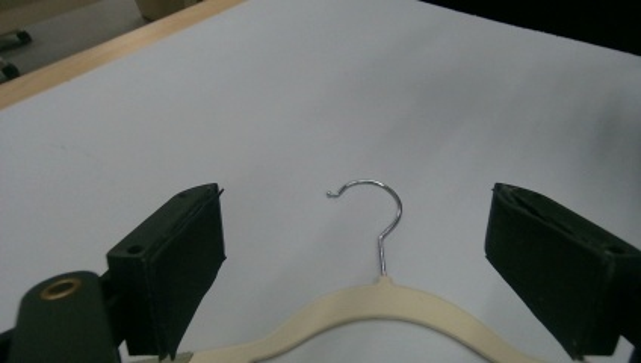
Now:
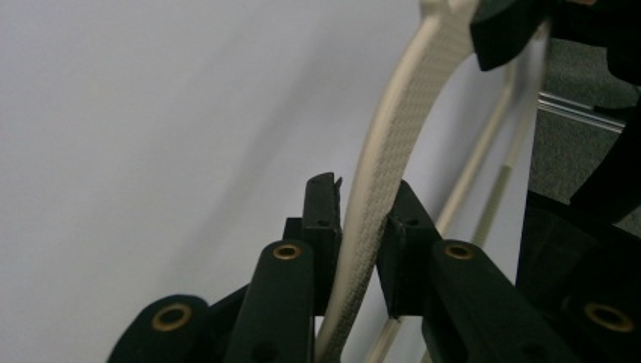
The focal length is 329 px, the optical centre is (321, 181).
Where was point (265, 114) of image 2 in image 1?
[350, 179]
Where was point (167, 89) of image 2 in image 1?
[263, 140]
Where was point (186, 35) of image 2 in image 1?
[289, 94]
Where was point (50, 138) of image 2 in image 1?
[157, 168]
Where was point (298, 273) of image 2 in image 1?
on the gripper
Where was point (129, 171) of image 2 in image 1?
hidden
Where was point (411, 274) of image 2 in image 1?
on the gripper
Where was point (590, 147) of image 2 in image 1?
out of view
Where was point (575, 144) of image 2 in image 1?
out of view
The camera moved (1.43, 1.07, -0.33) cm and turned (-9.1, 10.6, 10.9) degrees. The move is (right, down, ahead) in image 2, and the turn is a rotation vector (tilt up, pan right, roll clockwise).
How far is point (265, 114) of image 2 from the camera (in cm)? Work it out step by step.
Match in image 1: (350, 179)
Lens distortion: small
Corrected for the turn = (350, 179) rotated by (9.1, -10.6, -10.9) degrees = (283, 127)
Parallax in x = 283 - 265 = 18 px
Pixels from centre = 283 - 321 = -38 px
Depth = (focal length * move right - pixels from centre * move ahead) / parallax = (329 * 1.43 - (-38) * (-0.33)) / 18 = (470.47 - 12.54) / 18 = 457.93 / 18 = 25.4 cm
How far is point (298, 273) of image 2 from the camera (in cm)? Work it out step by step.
Match in image 1: it moves with the camera, so can't triangulate
Estimated depth ≈ 6.6 cm
